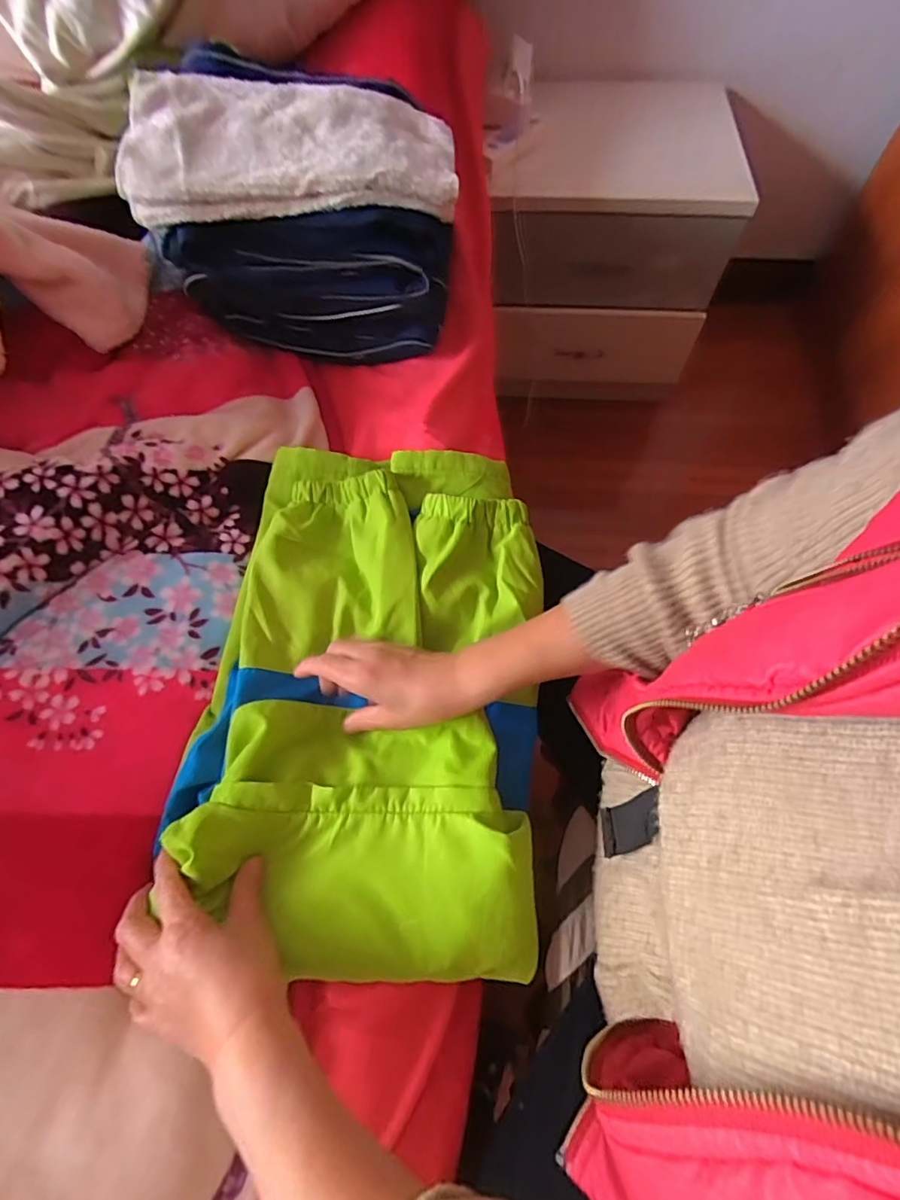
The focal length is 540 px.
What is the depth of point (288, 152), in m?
0.56
